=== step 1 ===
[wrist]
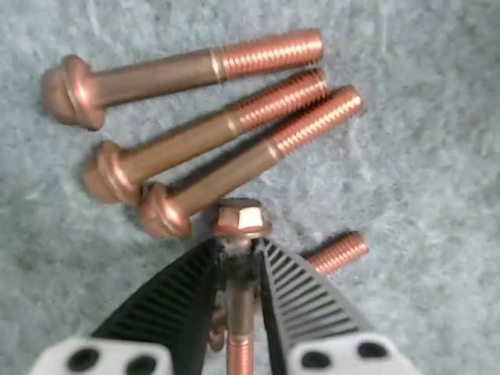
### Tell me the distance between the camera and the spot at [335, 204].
11.8 cm

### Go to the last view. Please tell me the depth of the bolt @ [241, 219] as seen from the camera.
11.0 cm

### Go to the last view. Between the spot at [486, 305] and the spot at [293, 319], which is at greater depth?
the spot at [486, 305]

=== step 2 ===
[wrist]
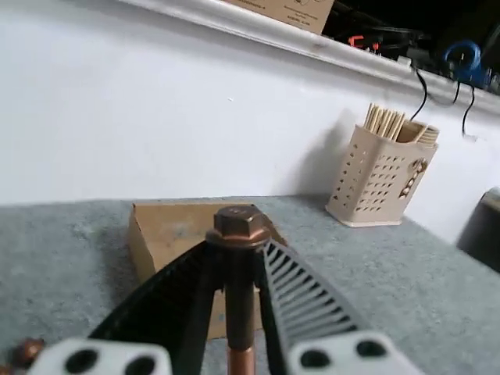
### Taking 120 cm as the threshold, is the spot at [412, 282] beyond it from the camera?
no

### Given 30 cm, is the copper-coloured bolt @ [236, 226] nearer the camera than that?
yes

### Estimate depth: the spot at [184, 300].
9.7 cm

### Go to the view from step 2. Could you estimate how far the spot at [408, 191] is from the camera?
64.1 cm

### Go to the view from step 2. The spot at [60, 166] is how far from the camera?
43.8 cm

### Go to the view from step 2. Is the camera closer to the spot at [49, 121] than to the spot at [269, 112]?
yes

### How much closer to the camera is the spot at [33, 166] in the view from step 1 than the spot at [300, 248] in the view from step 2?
39.2 cm

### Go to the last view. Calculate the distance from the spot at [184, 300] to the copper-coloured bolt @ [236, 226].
3.0 cm

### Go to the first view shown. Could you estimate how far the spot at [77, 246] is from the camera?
12.8 cm

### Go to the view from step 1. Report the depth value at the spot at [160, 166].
10.4 cm

